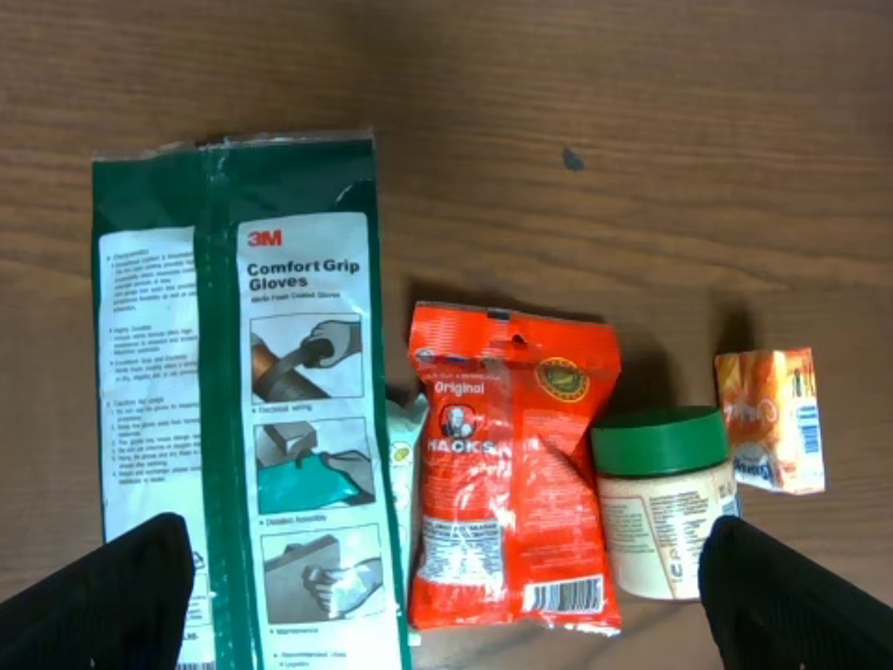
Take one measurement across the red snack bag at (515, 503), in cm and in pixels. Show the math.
True span ≈ 15.2 cm
Edges: (515, 313), (515, 620)
Apparent span = 620 - 313 = 307 px
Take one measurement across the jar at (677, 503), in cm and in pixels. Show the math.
True span ≈ 6.2 cm
Edges: (604, 514), (736, 495)
Apparent span = √((736 - 604)² + (514 - 495)²) = 133 px
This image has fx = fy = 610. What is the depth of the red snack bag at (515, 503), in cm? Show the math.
Depth = focal length × true span / apparent span = 610 × 15.2 / 307 = 30.2 cm
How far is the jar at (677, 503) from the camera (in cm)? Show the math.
Depth = focal length × true span / apparent span = 610 × 6.2 / 133 = 28.4 cm
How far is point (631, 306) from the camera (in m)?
0.351
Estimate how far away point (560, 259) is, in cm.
34.4
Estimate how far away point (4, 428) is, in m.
0.278
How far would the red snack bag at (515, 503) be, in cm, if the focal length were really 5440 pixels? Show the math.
Depth = focal length × true span / apparent span = 5440 × 15.2 / 307 = 269.3 cm
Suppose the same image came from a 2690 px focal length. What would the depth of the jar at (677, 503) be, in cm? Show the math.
Depth = focal length × true span / apparent span = 2690 × 6.2 / 133 = 125.4 cm
